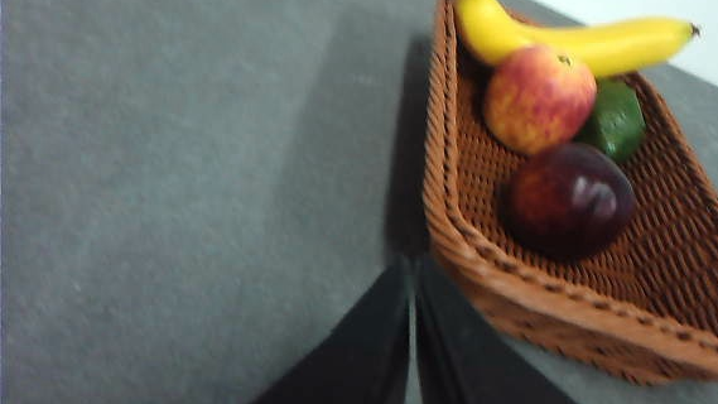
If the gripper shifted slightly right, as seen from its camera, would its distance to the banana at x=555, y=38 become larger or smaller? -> smaller
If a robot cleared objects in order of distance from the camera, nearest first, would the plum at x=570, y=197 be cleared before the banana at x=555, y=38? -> yes
